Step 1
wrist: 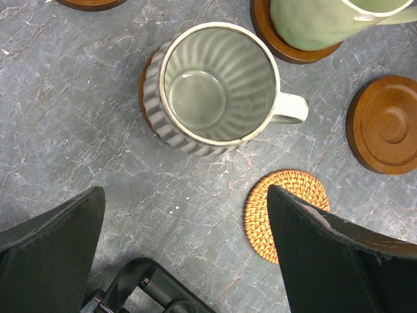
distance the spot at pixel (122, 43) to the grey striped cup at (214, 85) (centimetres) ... 9.5
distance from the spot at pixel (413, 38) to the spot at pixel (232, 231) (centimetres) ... 30.4
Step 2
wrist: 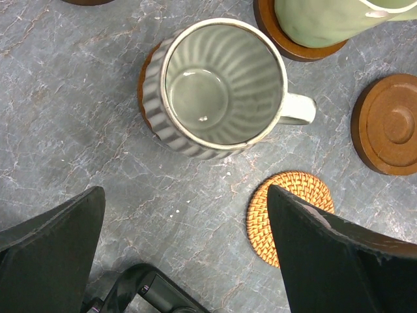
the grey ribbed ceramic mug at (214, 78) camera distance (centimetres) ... 25.6
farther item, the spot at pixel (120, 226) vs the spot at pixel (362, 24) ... spot at pixel (120, 226)
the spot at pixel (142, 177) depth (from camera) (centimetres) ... 25.5
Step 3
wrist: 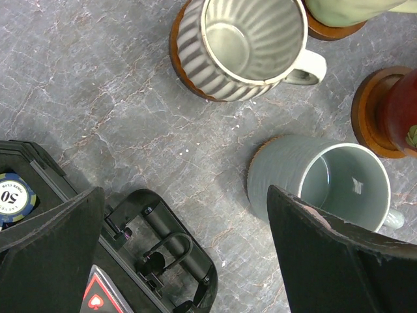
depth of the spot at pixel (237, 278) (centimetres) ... 31.9
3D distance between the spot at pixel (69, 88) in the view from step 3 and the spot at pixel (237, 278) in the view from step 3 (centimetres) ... 26.8
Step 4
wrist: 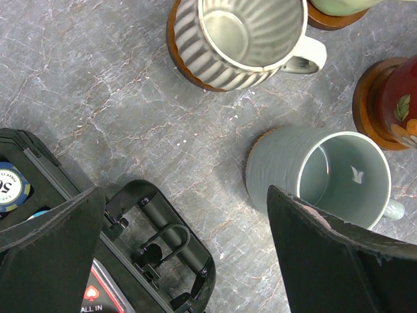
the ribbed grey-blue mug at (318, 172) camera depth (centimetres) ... 32.2
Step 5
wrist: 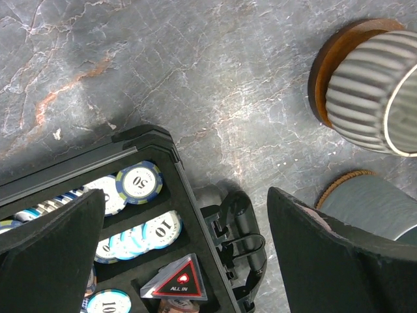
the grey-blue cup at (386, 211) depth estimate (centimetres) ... 28.3
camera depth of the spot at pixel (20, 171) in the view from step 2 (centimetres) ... 22.8
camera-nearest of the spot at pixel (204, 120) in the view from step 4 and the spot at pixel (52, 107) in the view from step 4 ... spot at pixel (52, 107) in the view from step 4
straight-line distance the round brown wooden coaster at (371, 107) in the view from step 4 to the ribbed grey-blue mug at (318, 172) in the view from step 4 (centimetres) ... 9.8
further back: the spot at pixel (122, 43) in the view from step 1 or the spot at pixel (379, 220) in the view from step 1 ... spot at pixel (379, 220) in the view from step 1
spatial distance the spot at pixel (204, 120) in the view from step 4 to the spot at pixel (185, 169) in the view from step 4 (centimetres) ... 5.4
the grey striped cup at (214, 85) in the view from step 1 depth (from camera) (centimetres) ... 26.8
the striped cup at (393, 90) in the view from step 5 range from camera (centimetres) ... 20.8
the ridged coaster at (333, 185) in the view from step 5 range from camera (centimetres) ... 34.0
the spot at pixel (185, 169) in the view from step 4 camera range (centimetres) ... 29.1
